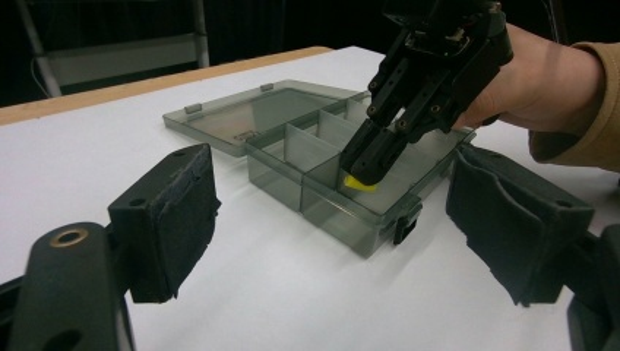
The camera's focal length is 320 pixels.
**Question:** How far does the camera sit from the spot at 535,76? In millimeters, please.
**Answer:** The depth is 217 millimeters.

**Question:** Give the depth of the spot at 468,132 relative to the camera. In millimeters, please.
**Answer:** 306 millimeters.

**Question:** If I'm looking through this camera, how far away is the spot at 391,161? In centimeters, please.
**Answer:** Close to 21.8 centimeters.

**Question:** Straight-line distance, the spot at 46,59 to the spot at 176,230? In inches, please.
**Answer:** They're about 67.3 inches apart.

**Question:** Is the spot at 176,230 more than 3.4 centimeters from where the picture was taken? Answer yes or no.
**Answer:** Yes

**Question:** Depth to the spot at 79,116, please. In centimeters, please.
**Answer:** The depth is 35.1 centimeters.

